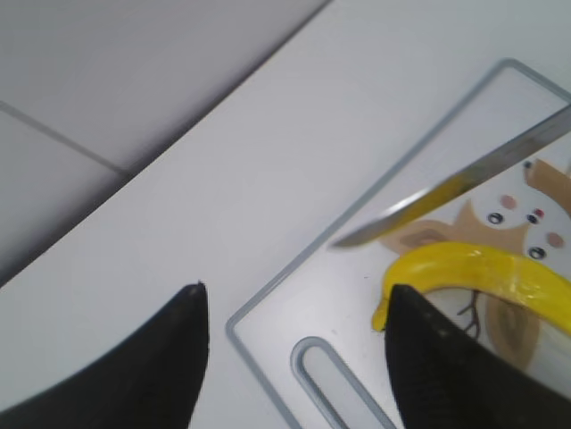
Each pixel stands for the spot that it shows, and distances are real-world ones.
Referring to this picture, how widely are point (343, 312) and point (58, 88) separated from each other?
30.2 cm

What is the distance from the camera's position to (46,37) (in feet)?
1.077

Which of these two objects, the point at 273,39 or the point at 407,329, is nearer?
the point at 407,329

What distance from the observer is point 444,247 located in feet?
1.111

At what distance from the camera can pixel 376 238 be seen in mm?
385

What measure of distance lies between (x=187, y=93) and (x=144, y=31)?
0.091 m

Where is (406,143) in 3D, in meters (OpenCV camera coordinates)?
(0.110, -0.054, 0.407)

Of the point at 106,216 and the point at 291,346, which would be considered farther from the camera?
the point at 106,216

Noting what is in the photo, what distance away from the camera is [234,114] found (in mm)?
467

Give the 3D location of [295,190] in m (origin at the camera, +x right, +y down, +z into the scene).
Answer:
(0.008, -0.011, 0.422)

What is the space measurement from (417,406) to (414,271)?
25.6cm

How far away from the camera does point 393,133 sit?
41.3cm

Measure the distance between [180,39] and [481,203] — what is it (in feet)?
0.998

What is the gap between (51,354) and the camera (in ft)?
1.433

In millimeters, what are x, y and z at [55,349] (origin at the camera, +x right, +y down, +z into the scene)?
(-230, 146, 437)

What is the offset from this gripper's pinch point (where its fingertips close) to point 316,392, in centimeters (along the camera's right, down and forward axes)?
(2.1, 12.4, 24.0)

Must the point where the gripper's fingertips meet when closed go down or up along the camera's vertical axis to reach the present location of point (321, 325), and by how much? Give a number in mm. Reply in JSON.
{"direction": "down", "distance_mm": 73}

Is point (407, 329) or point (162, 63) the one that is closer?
point (407, 329)

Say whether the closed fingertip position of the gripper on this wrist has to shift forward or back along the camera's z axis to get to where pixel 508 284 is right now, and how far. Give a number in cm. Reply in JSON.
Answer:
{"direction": "forward", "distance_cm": 20.0}

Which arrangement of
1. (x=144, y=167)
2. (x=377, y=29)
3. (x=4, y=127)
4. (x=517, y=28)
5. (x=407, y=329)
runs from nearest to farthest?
(x=407, y=329)
(x=4, y=127)
(x=517, y=28)
(x=377, y=29)
(x=144, y=167)

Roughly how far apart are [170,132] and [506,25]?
354 millimetres

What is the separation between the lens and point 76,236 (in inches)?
18.60

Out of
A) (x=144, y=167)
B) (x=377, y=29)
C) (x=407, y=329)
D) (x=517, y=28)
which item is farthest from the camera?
(x=144, y=167)

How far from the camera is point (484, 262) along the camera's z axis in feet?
1.071

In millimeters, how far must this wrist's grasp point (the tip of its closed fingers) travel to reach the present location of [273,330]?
276

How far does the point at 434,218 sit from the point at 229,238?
190 millimetres

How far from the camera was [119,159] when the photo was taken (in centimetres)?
47.1
